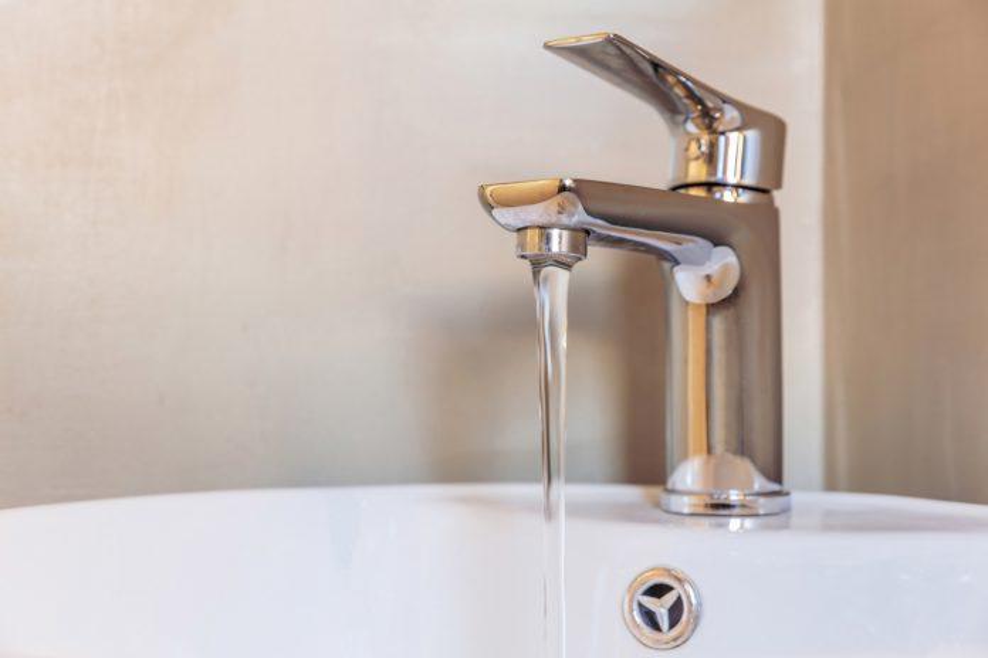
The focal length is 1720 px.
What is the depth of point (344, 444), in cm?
74.9
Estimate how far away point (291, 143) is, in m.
0.75
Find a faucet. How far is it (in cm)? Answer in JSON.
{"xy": [697, 271], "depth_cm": 64.3}
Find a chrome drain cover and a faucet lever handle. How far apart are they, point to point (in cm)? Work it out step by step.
Chrome drain cover: pixel (662, 607), depth ≈ 58.4 cm
Faucet lever handle: pixel (687, 115), depth ≈ 63.6 cm
Offset across the image ≈ 17.4 cm
Depth offset = 63.6 - 58.4 = 5.2 cm
Straight-line distance = √(offset across the image² + depth offset²) = √(17.4² + 5.2²) = 18.2 cm
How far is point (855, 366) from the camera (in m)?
0.74
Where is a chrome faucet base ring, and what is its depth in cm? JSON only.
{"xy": [724, 502], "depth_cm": 63.5}
